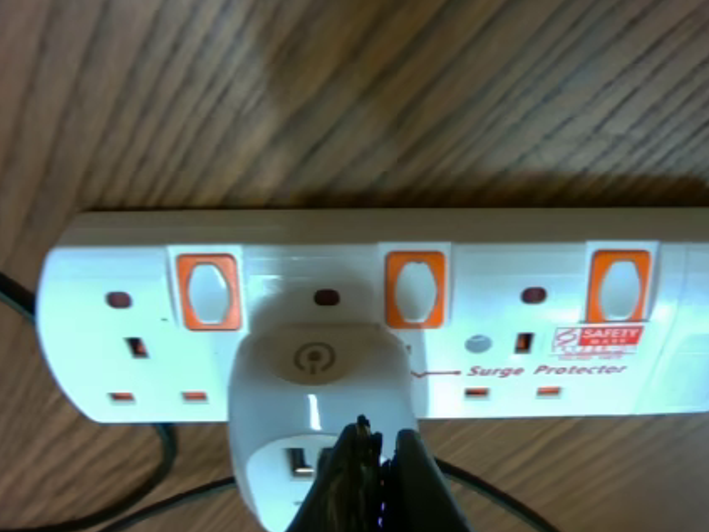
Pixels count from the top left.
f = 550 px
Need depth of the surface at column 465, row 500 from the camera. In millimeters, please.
251 millimeters
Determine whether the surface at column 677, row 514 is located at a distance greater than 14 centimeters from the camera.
yep
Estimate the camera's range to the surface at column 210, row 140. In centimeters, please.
14.5 centimeters
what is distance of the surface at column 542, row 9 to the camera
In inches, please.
4.8 inches
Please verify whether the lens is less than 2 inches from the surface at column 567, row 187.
nope
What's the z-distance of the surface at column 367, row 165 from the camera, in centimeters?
14.7 centimeters
